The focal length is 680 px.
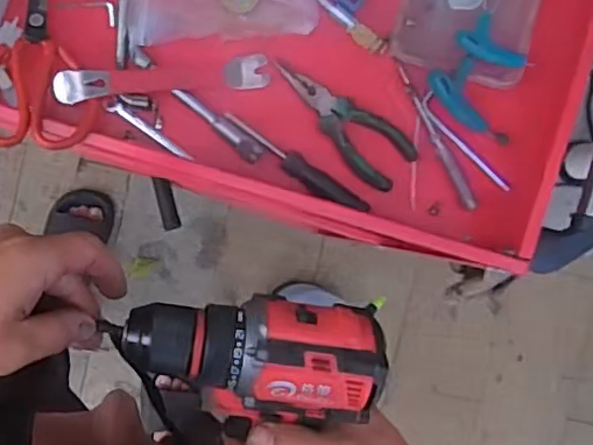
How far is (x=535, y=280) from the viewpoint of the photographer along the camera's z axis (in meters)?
1.45

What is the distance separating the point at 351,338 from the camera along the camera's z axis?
374mm

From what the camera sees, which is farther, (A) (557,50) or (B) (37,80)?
(A) (557,50)

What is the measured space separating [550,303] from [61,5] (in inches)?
46.28

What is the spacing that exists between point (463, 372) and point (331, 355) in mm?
1114

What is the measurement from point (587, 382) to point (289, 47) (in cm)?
111.6

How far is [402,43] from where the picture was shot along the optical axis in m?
0.66

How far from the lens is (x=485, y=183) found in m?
0.69

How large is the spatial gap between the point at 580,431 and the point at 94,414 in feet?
3.94

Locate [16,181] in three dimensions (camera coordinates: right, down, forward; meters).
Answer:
(-0.511, -0.076, 1.175)

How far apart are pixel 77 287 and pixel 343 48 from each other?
0.38 m

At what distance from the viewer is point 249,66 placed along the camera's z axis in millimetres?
633

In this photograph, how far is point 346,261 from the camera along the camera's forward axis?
4.304 ft

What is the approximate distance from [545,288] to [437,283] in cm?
25.6

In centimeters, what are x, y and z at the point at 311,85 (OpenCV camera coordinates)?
(1.0, -12.6, 64.1)

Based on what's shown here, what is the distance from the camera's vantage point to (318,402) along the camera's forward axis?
0.38 metres

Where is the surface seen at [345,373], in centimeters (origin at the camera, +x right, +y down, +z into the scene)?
(2.4, 8.2, 37.2)

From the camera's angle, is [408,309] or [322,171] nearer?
[322,171]

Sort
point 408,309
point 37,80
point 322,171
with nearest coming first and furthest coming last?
point 37,80 → point 322,171 → point 408,309

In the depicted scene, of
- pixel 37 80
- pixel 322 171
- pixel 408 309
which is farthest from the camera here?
pixel 408 309

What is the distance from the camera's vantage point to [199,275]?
1.28 m

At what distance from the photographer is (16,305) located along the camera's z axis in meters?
0.31
